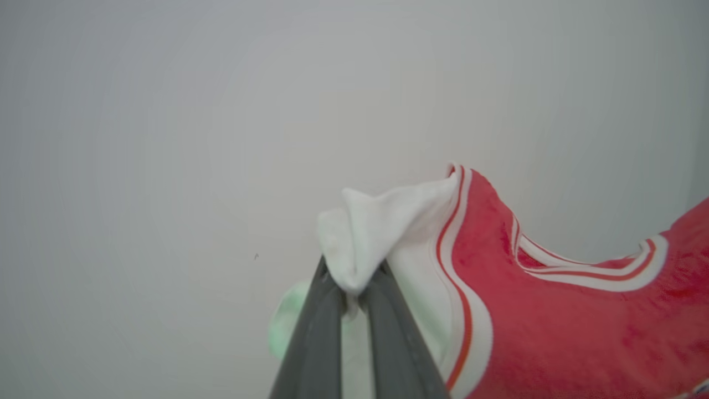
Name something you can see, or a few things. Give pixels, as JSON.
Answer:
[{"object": "pale wall", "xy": [165, 139]}]

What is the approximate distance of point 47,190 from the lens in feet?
0.905
